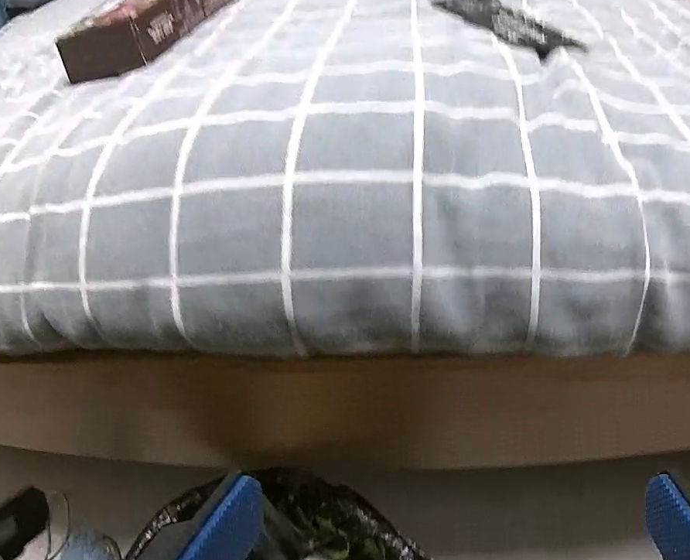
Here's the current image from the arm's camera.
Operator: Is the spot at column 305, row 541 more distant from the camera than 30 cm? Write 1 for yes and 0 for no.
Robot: 1
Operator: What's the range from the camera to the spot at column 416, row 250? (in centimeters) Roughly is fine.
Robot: 18
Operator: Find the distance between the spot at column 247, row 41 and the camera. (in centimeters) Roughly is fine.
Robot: 30
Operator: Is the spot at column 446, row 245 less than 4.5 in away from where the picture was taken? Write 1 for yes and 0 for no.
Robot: 0
